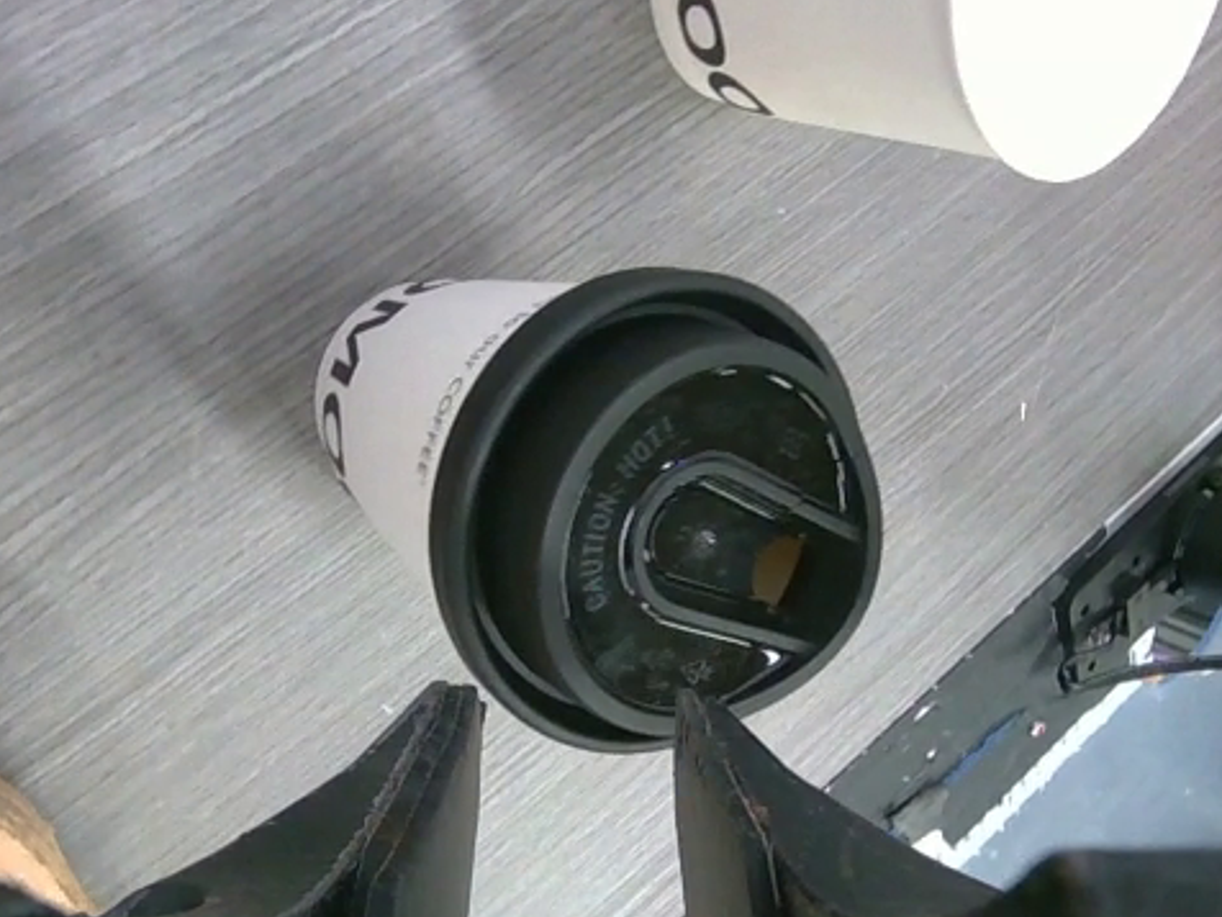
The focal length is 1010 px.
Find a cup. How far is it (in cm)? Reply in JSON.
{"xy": [1035, 62], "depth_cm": 19.1}
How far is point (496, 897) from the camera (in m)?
0.35
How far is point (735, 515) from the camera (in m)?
0.18
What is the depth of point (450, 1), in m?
0.23
